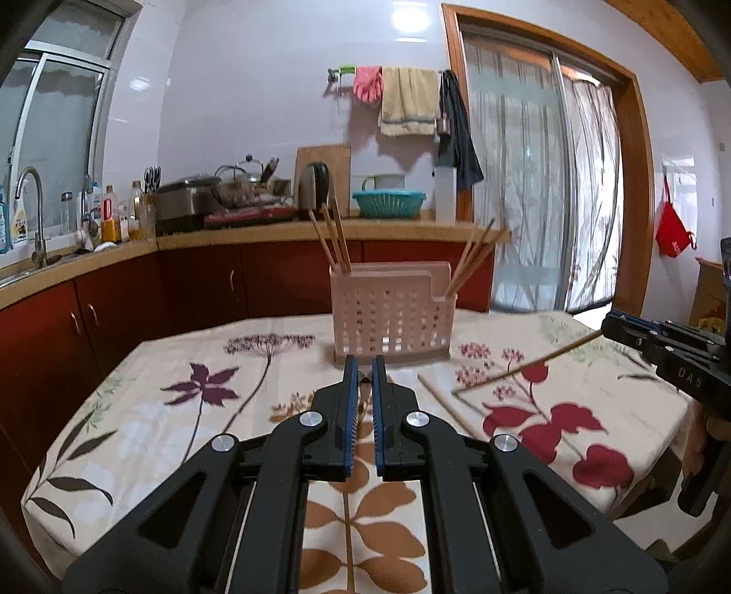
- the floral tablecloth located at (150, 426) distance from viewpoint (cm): 24.8
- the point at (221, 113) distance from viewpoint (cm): 114.4
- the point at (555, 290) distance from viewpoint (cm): 147.6
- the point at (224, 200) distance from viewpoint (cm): 91.5
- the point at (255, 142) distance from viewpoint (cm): 119.3
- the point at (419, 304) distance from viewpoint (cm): 39.2
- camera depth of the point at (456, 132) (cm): 103.6
